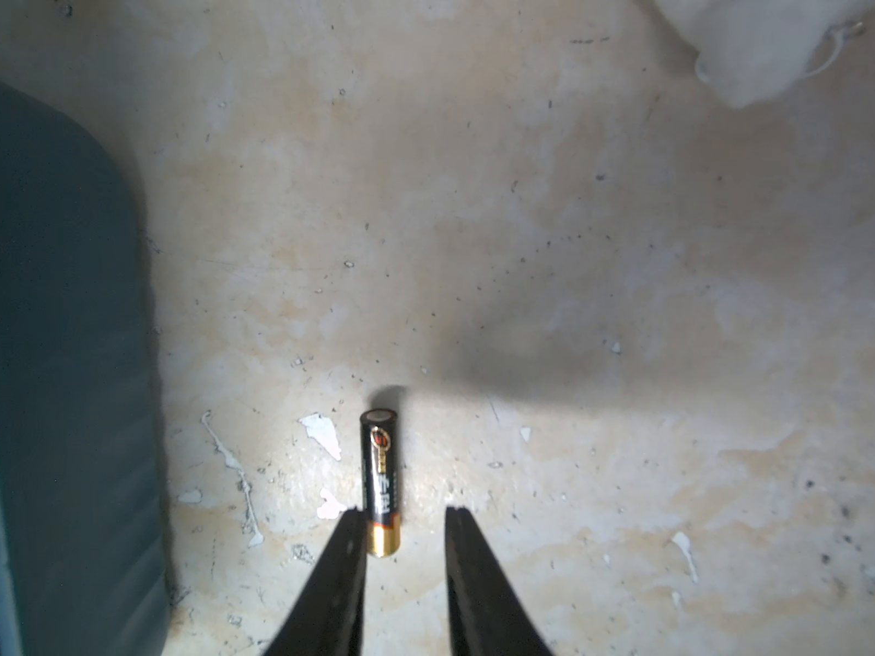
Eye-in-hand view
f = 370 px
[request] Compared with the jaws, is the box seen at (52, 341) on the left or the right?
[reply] Left
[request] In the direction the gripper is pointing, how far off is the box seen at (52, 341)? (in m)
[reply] About 0.019m
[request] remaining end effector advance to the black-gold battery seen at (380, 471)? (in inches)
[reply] About 1.3in
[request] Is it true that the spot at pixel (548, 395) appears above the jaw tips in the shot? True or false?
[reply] True
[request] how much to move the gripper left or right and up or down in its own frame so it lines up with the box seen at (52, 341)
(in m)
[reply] 0.091m to the left; 0.042m up
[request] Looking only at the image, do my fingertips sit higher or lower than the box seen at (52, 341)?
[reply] Lower
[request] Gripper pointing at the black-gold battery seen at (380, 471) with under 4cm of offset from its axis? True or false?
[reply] True
